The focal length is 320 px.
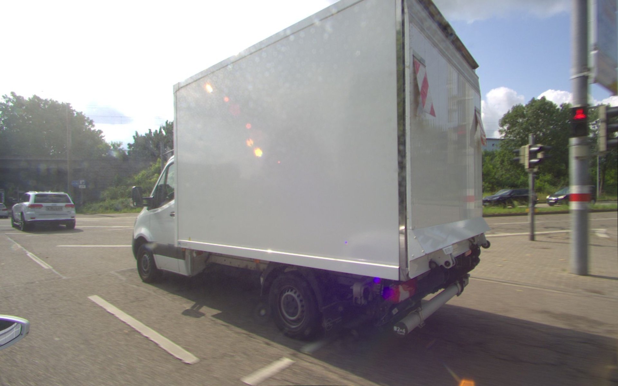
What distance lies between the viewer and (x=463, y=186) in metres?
4.08

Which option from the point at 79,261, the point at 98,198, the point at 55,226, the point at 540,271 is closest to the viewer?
the point at 540,271

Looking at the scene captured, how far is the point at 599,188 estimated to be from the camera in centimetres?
4286

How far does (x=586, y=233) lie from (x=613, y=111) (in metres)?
41.0

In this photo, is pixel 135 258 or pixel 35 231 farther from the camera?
pixel 35 231

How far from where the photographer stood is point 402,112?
2.60 m

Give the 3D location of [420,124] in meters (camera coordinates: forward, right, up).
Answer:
(3.02, 1.06, 0.69)

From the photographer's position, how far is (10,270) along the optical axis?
7.16 meters

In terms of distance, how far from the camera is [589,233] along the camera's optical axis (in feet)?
44.2

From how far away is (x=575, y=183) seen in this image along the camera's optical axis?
50862mm

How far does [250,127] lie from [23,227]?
16674 millimetres

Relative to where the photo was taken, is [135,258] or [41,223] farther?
[41,223]

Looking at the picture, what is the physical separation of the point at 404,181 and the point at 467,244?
1.63 meters

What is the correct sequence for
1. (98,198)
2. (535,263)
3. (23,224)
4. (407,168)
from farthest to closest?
(98,198), (23,224), (535,263), (407,168)

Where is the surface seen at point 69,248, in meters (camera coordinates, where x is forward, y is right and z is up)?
(10.09, -7.65, -1.52)

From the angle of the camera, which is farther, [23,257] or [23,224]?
[23,224]

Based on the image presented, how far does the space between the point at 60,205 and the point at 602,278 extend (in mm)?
19591

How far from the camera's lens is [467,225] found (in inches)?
166

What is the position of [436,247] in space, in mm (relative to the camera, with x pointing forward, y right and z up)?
(3074, 1242, -451)

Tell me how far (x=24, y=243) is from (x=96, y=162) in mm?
34159

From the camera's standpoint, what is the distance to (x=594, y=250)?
371 inches

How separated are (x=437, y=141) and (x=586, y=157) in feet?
15.2

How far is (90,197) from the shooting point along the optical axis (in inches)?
1571
